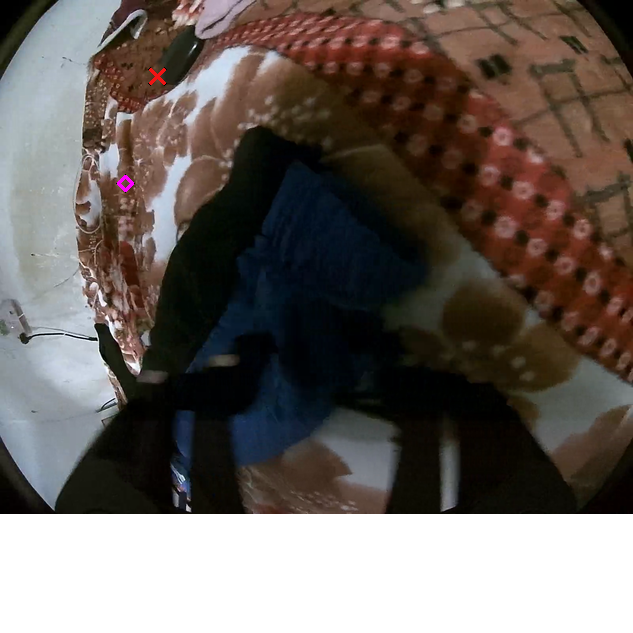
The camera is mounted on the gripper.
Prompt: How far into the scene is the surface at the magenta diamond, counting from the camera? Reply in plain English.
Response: 0.265 m or so.

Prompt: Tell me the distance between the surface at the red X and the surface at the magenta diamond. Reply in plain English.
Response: approx 0.164 m

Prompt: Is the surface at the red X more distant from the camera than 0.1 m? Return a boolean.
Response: True

